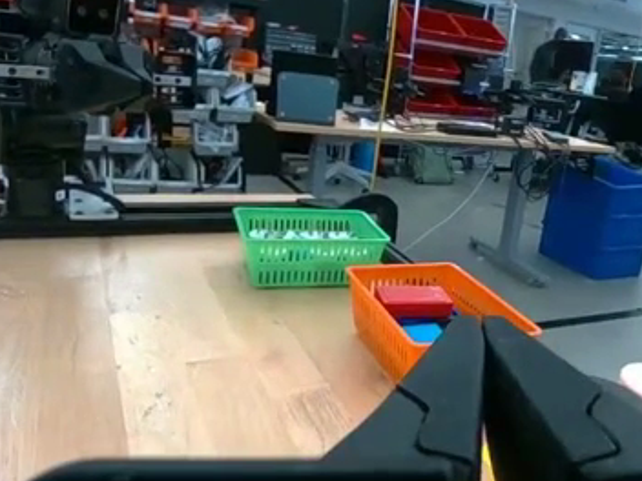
Q: Tell me how far into the scene pixel (186, 423) sits, measured from the camera. Give it in metres.
A: 0.41
Q: Find the difference in distance from the camera, pixel (535, 192) versus pixel (511, 343). Give it in metres.
A: 3.31
Q: For this image, determine the depth of pixel (546, 130). Give it in metres.
A: 2.91
Q: How far into the scene is pixel (174, 13), counting from the camera? Give it in metres.
A: 2.56
